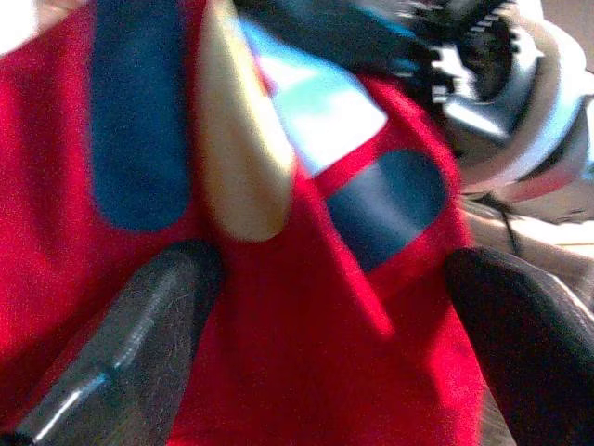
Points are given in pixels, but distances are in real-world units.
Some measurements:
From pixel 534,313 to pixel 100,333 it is 0.073 metres.
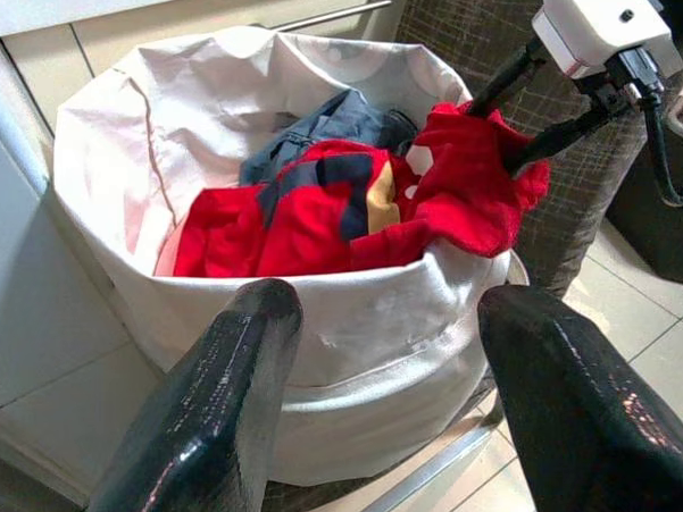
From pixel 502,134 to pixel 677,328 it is 0.941 metres.
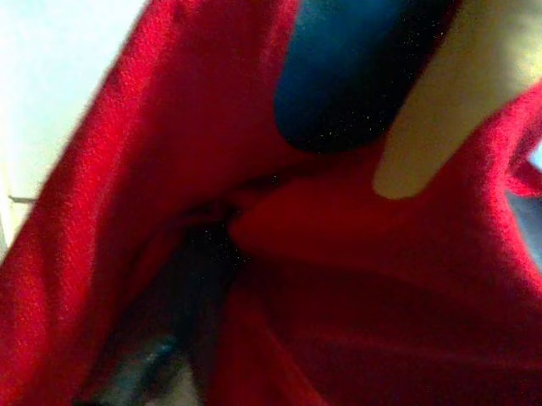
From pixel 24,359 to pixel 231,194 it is 0.050 metres.
